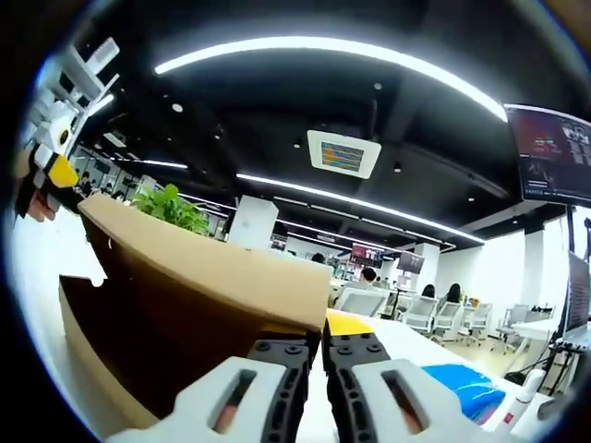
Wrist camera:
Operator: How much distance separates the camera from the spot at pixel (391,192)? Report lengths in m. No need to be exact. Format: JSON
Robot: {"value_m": 3.45}
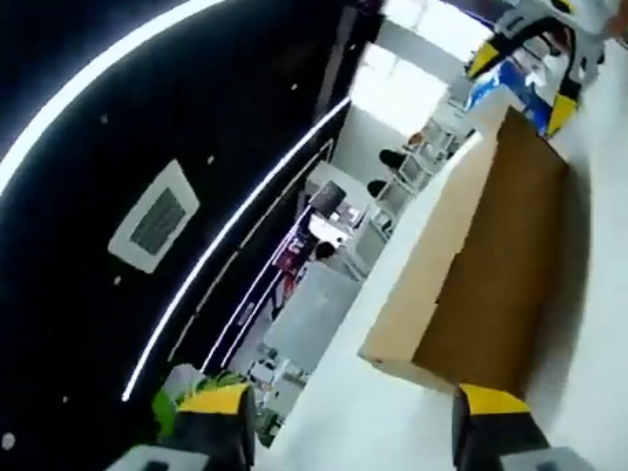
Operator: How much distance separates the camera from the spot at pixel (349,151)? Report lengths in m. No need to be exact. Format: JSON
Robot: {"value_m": 6.23}
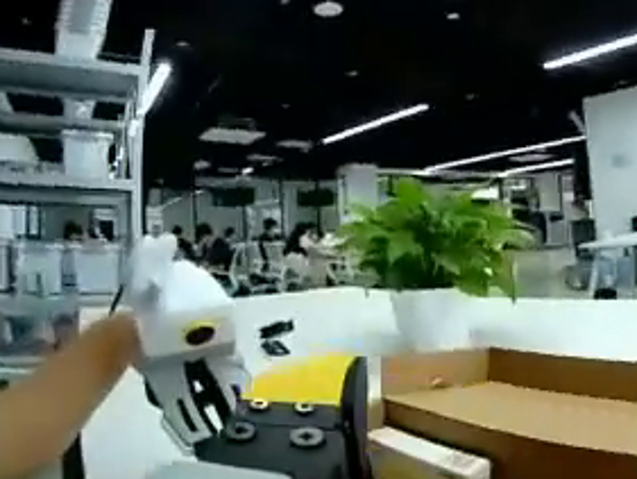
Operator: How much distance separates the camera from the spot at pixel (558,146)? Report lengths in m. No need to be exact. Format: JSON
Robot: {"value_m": 3.72}
